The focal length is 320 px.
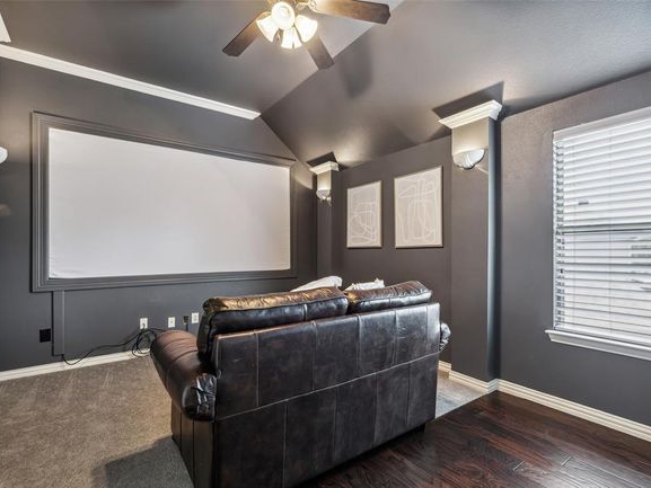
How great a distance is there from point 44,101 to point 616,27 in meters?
4.60

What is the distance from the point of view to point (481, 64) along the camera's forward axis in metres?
2.40

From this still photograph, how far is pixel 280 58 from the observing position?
10.4ft

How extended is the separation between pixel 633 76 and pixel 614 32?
1.21 feet

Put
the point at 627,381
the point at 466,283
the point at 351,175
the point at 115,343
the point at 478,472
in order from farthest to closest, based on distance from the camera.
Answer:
the point at 351,175
the point at 115,343
the point at 466,283
the point at 627,381
the point at 478,472

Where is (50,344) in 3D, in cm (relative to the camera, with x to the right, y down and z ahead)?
(-259, 95, 319)

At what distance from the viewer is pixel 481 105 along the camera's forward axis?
8.65 feet

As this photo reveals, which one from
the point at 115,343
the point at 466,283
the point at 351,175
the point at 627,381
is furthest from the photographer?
the point at 351,175

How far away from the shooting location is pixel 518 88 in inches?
96.1

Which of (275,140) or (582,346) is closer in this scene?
(582,346)

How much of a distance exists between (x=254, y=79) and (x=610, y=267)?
3.63m

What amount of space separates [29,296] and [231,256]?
1912mm

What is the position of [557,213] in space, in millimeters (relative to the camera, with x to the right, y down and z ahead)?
(1775, -233, 2386)

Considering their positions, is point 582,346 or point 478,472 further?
point 582,346

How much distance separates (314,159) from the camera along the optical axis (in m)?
4.64

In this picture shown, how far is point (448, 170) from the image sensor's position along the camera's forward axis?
123 inches

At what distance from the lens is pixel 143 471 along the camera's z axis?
5.73 feet

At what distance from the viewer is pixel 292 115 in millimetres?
4071

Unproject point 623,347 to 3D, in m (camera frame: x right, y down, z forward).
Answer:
(1.95, 0.68, 2.03)

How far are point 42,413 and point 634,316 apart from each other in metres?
4.10

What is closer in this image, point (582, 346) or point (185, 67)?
point (582, 346)

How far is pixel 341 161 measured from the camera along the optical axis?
14.5 feet

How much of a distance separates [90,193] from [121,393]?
6.49ft
